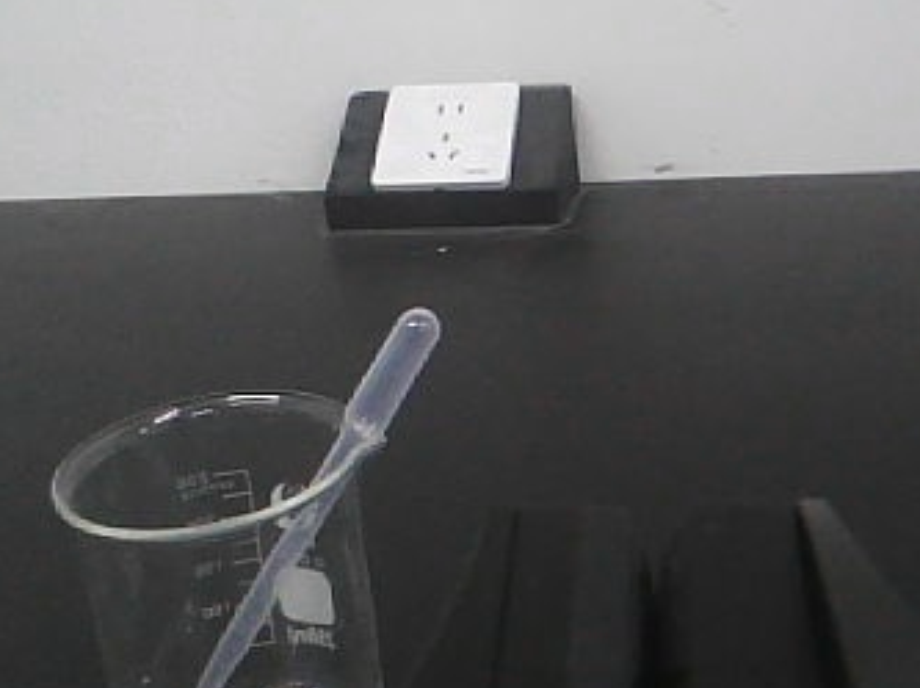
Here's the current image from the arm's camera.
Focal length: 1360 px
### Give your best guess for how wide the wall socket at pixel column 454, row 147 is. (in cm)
About 8.5 centimeters

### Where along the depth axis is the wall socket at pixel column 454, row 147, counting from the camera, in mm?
About 842 millimeters

